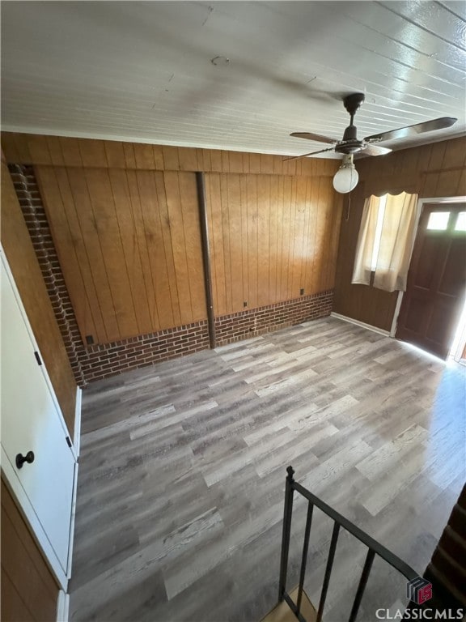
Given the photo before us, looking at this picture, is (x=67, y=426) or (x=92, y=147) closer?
(x=67, y=426)

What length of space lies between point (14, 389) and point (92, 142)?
2.49 meters

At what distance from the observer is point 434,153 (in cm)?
310

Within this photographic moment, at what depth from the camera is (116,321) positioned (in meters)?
3.11

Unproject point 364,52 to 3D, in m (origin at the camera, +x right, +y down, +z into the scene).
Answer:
(0.71, -1.39, 1.31)

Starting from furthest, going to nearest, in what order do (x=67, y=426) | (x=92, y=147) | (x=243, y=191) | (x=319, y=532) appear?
1. (x=243, y=191)
2. (x=92, y=147)
3. (x=67, y=426)
4. (x=319, y=532)

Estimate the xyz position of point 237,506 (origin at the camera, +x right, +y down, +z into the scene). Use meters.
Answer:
(0.03, 1.41, 1.75)

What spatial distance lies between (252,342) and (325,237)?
2317 mm

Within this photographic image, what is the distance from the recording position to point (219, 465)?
80.6 inches

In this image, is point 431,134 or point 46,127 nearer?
point 46,127

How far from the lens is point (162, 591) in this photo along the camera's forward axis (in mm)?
1371

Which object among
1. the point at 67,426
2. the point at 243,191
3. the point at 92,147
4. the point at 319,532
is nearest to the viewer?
the point at 319,532

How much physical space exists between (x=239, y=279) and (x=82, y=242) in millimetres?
2102

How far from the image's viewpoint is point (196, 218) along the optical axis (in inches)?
129

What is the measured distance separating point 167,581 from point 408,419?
2429 millimetres

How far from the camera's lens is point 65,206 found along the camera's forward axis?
2584mm

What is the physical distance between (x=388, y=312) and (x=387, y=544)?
3247 millimetres

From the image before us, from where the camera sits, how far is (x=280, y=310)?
4359 mm

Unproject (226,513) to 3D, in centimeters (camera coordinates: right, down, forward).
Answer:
(-4, 143, 171)

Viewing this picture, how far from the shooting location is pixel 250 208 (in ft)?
11.7

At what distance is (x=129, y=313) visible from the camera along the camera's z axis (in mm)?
3160

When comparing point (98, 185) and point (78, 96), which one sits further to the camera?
point (98, 185)

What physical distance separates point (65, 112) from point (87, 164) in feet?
2.09
